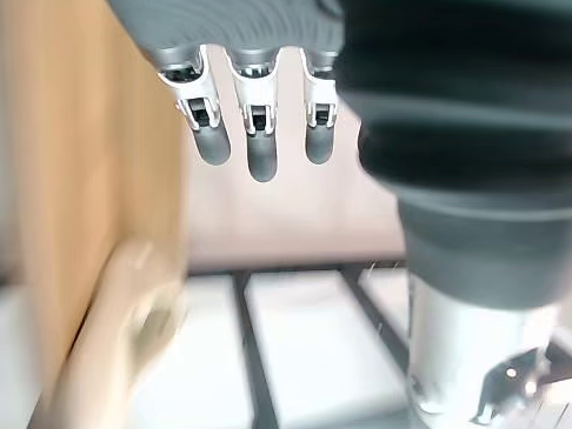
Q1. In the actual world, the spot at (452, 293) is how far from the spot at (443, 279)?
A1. 0.5 centimeters

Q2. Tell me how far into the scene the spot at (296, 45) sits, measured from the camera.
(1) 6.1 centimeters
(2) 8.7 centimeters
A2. 1

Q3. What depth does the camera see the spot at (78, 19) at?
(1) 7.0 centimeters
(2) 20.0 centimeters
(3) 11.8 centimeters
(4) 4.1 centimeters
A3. 2

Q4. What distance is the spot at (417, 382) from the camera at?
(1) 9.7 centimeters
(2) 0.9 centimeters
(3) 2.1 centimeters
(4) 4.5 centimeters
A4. 1

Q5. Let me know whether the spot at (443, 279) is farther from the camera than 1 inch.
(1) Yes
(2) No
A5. 1

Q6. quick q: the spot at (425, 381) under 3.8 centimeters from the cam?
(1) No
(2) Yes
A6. 1

